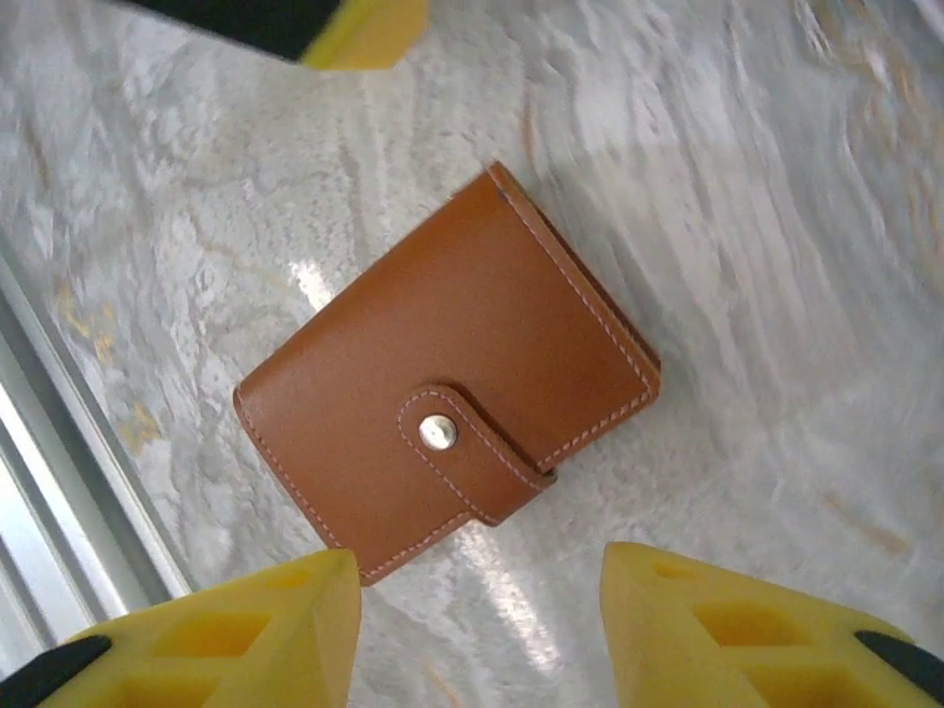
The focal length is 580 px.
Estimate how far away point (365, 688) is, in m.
0.189
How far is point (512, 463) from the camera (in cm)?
14.7
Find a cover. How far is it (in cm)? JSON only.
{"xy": [444, 428], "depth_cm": 14.7}
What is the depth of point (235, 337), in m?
0.195
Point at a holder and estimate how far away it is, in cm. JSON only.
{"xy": [44, 488], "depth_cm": 22.1}
